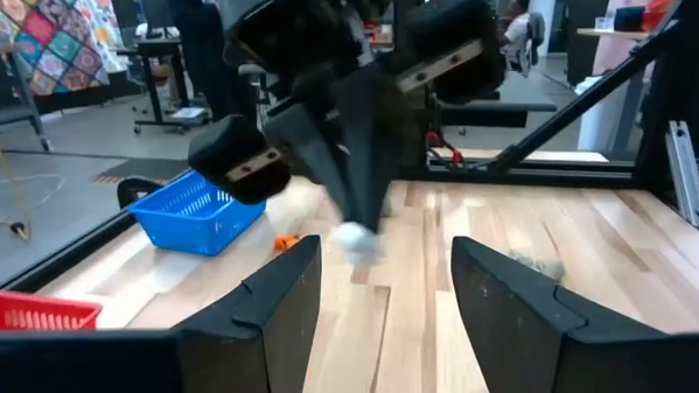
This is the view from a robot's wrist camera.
To face the red basket at (x=8, y=310) head-on, the hand should translate 11 in left and 5 in down.
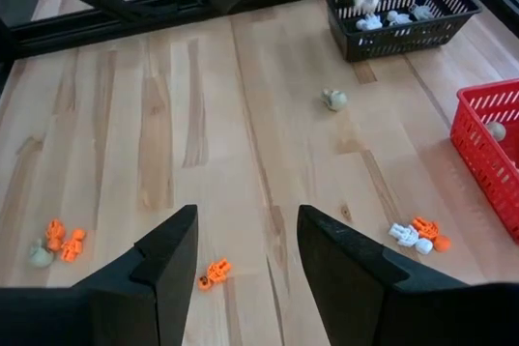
To face the red basket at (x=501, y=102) head-on, the hand should translate 10 in right and 0 in up.
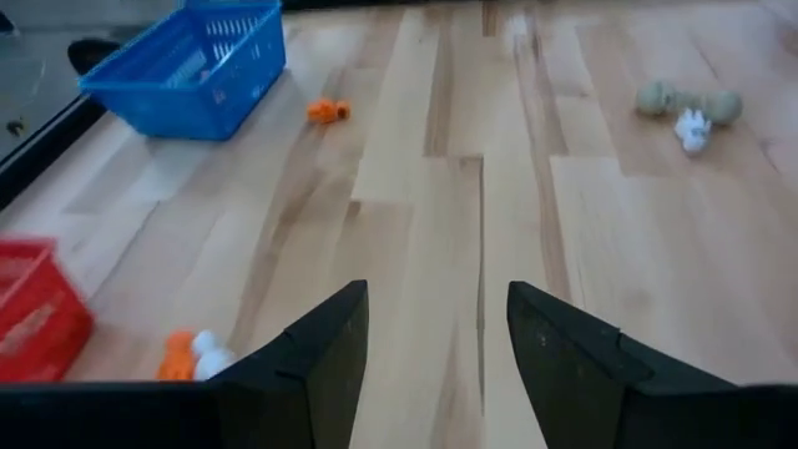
To face the red basket at (x=45, y=317) head-on, the hand should translate 7 in left and 2 in down.
